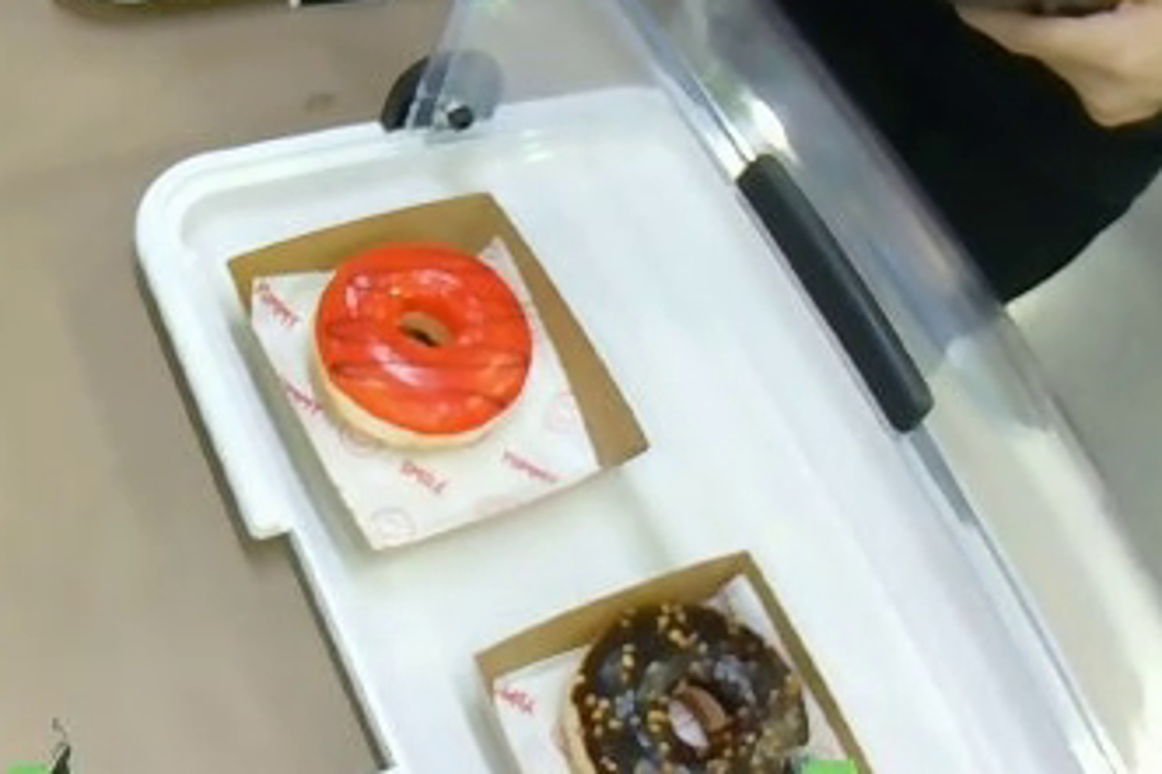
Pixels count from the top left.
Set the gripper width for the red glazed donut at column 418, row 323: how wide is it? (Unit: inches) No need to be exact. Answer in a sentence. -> From the image, the width of the red glazed donut at column 418, row 323 is estimated at 3 inches.
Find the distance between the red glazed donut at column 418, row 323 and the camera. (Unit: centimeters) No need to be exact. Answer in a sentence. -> The red glazed donut at column 418, row 323 has a depth from the camera of 51 centimeters.
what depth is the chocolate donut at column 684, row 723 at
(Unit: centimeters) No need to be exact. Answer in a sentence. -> In camera coordinates, the chocolate donut at column 684, row 723 has a depth of 45 centimeters.
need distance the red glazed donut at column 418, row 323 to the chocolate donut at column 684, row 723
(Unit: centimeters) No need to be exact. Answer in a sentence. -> The estimated distance from the chocolate donut at column 684, row 723 to the red glazed donut at column 418, row 323 is 19 centimeters.
